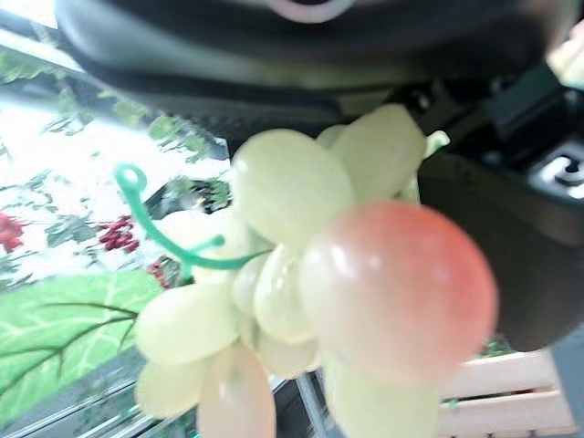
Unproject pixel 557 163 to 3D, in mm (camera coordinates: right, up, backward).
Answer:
(51, 13, -57)

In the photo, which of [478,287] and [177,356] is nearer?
[478,287]

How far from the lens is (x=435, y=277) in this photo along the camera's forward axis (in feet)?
0.164

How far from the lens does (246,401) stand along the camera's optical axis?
2.88 inches

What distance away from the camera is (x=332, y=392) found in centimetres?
6.4

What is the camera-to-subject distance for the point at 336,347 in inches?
2.21

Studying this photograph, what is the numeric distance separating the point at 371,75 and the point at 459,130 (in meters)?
0.026

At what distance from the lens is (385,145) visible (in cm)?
6.2

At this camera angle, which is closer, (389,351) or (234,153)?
(389,351)

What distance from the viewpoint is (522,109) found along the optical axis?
0.056 meters

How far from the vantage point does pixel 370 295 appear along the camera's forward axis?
2.01 inches

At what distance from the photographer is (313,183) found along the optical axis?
58 mm

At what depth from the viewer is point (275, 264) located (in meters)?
0.067

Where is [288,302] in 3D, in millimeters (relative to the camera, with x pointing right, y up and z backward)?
(-4, -18, -67)

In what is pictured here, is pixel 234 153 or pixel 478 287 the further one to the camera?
pixel 234 153

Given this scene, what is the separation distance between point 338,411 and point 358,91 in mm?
68

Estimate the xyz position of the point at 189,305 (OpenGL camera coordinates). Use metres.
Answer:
(-0.032, -0.021, -0.077)

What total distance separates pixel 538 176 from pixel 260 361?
80 mm

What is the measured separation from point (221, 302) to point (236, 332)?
0.033ft

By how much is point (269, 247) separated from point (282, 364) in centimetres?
3.2

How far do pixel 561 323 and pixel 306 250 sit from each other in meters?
0.071
